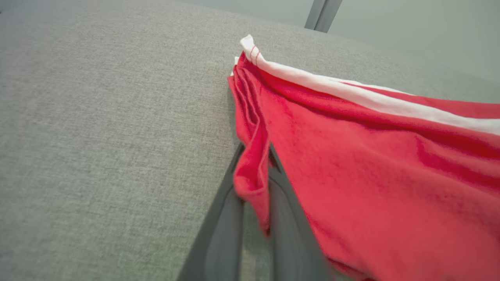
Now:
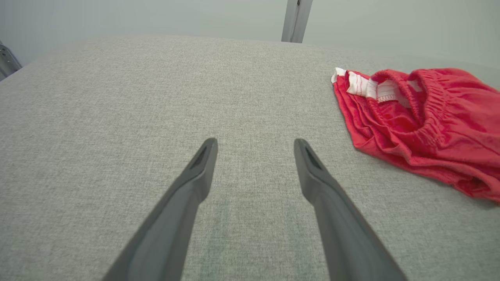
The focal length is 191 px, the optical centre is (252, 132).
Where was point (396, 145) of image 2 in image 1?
moved
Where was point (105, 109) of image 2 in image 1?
[73, 105]
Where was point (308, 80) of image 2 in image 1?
hidden
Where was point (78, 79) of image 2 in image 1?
[45, 51]
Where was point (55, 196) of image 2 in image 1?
out of view
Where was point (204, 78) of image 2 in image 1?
[222, 72]
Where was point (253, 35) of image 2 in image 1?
[275, 15]
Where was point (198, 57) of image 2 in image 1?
[214, 39]
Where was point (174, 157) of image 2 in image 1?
[170, 208]
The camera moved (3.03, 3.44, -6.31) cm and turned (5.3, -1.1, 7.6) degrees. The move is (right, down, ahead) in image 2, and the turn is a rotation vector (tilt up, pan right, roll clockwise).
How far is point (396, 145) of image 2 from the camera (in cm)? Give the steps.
In image 1: it moved, so can't triangulate
Estimated depth: about 16.3 cm
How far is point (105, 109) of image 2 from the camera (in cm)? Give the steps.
In image 1: (73, 105)
Lens distortion: too large to triangulate
Estimated depth: about 19.3 cm
